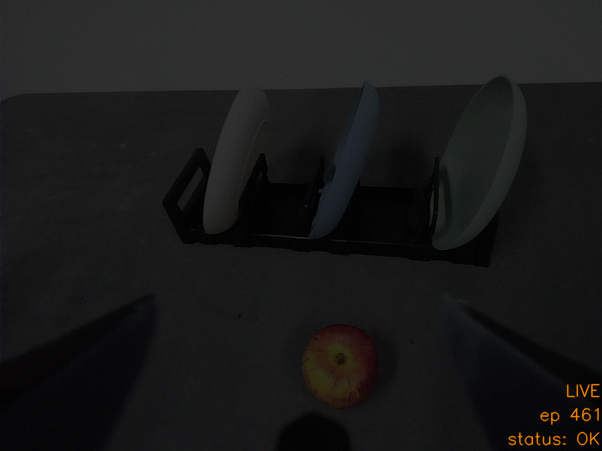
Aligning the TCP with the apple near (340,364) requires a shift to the right.
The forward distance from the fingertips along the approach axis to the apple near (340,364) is 19.1 cm.
